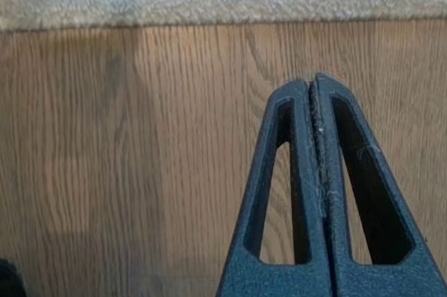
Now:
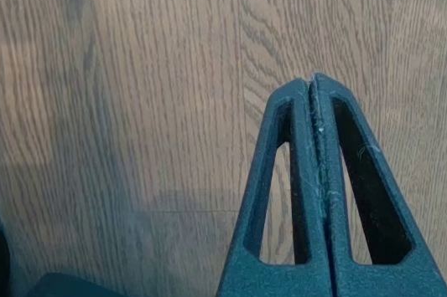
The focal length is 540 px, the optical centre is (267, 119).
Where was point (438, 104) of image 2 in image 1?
[419, 173]
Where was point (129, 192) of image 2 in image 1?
[144, 257]
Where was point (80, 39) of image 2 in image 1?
[114, 115]
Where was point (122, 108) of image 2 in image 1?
[145, 176]
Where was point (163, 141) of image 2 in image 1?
[178, 207]
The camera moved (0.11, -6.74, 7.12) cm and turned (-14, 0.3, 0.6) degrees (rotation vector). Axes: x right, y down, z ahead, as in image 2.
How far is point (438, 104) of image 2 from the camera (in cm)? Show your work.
In image 1: (419, 173)
Lens distortion: small
Corrected for the turn = (419, 173) rotated by (14, -0.3, -0.6) degrees = (417, 39)
Disparity in y = 39 − 104 = -65 px
Pixels from centre = 39 − 119 = -80 px
Depth = (focal length × move down − pixels from centre × move ahead) ÷ disparity = (540 × (-6.74) − (-80) × 7.12) ÷ (-65) = (-3639.6 − (-569.6)) ÷ (-65) = -3070 ÷ (-65) = 47.2 cm
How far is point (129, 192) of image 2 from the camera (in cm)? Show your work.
In image 1: (144, 257)
Lens distortion: small
Corrected for the turn = (144, 257) rotated by (14, -0.3, -0.6) degrees = (146, 123)
Disparity in y = 123 − 192 = -69 px
Pixels from centre = 123 − 119 = 4 px
Depth = (focal length × move down − pixels from centre × move ahead) ÷ disparity = (540 × (-6.74) − 4 × 7.12) ÷ (-69) = (-3639.6 − 28.48) ÷ (-69) = -3668.08 ÷ (-69) = 53.2 cm
